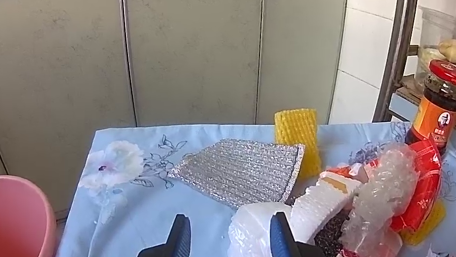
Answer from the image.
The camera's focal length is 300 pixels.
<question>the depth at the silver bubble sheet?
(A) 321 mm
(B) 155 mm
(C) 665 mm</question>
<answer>A</answer>
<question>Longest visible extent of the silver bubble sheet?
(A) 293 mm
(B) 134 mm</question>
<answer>B</answer>
